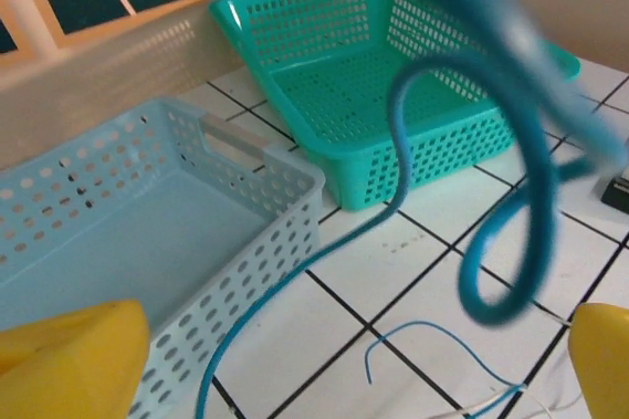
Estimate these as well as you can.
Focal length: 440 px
you're the gripper. is the pale blue basket located at (134,210) less than 17 cm from your fingertips? Answer: No
